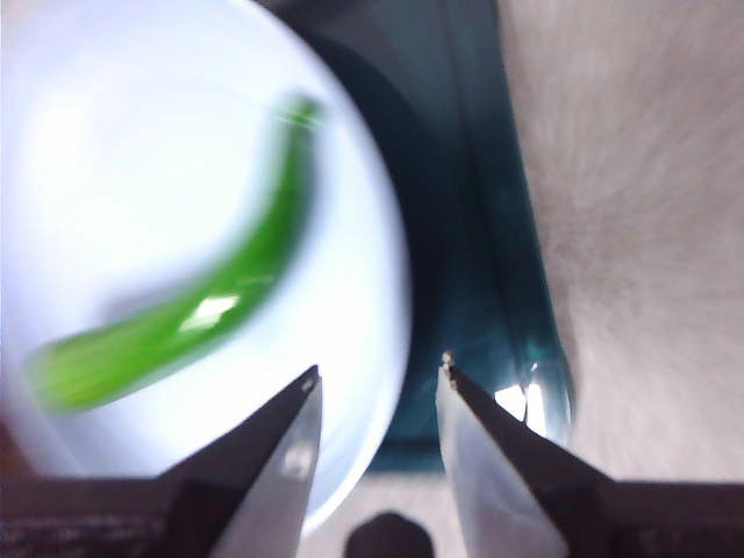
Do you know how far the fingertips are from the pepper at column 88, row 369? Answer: Close to 12.6 cm.
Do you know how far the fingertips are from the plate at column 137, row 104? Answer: Close to 14.1 cm.
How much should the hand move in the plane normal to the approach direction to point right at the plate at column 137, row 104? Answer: You'd move 9.0 cm left and 6.2 cm up.
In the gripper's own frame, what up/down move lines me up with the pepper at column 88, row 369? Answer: Go 3.1 cm down.
